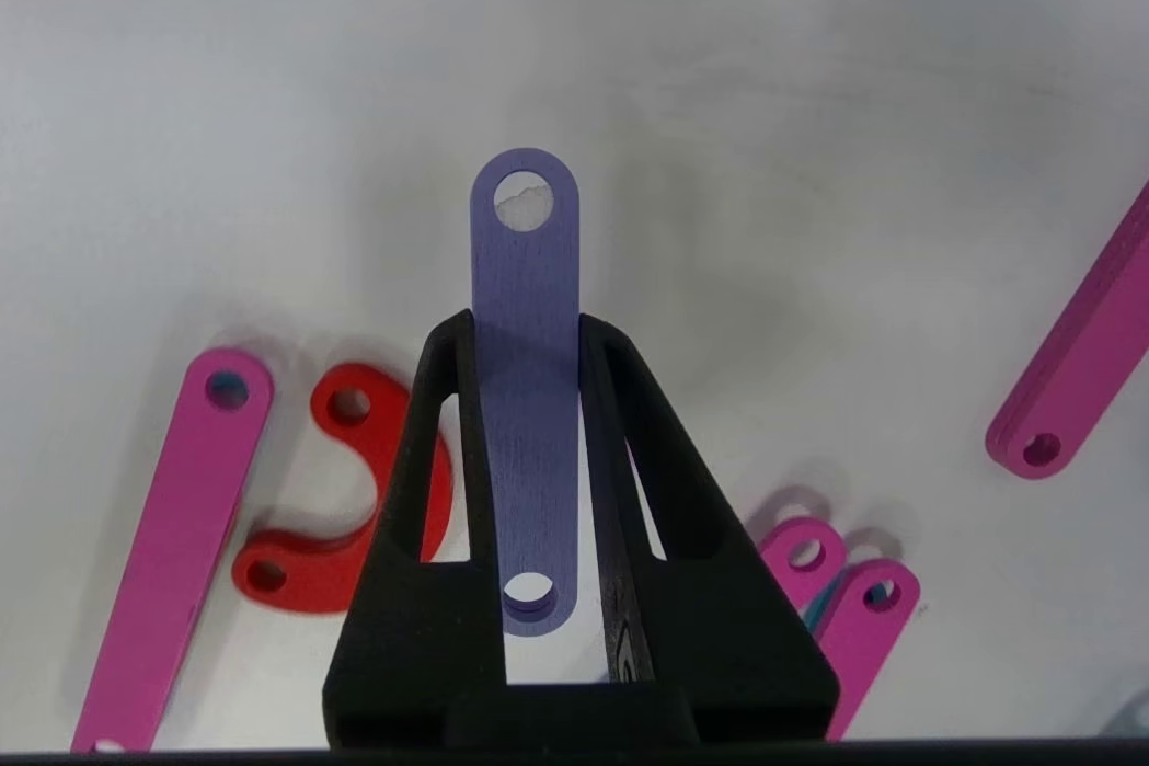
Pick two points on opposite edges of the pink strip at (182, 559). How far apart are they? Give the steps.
Physical size ~ 2.0 cm
Endpoints: (134, 543), (214, 570)
Apparent size = sqrt((214 - 134)**2 + (570 - 543)**2) = 84 px
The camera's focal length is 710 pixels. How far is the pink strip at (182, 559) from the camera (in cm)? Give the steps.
Distance = focal length * physical size / apparent size = 710 * 2.0 / 84 = 16.9 cm
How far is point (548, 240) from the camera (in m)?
0.116
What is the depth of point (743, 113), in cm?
15.5
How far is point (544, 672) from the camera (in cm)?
19.7
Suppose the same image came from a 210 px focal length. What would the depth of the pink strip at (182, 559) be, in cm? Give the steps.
Distance = focal length * physical size / apparent size = 210 * 2.0 / 84 = 5.0 cm
